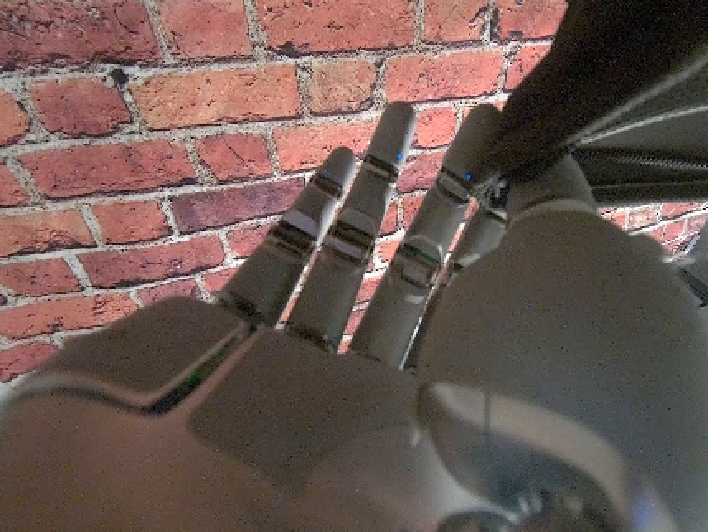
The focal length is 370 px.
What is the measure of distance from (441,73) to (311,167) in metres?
0.220

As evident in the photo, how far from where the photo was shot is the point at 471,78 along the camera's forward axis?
20.15 inches

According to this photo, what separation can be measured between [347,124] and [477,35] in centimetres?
20.7

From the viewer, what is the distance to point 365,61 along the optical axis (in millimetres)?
473

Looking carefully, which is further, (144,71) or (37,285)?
(37,285)

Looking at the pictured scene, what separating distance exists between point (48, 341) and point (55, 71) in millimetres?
401

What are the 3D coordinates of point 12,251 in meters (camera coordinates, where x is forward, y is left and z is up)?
(0.542, 0.443, 0.017)

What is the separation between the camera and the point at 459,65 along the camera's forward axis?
49.8 cm

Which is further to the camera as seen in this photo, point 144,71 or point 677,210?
point 677,210

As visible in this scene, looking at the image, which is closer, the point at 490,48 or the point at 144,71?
the point at 144,71

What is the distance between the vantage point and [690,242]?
0.937 metres

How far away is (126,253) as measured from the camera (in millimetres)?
572

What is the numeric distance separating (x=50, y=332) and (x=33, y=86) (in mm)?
360

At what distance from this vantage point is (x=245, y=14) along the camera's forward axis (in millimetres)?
426

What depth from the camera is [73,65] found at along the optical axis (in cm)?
43.2

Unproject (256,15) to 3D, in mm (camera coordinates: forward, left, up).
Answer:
(429, 105, 258)

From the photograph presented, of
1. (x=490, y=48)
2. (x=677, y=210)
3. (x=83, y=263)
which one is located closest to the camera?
(x=490, y=48)

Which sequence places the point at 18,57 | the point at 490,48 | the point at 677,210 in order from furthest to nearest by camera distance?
1. the point at 677,210
2. the point at 490,48
3. the point at 18,57

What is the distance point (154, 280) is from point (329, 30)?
42.4 cm

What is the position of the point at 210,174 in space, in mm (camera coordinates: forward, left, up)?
(523, 189, 114)

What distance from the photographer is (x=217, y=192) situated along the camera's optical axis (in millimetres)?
540

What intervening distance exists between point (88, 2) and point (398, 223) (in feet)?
1.480

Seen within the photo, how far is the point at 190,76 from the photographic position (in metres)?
0.453
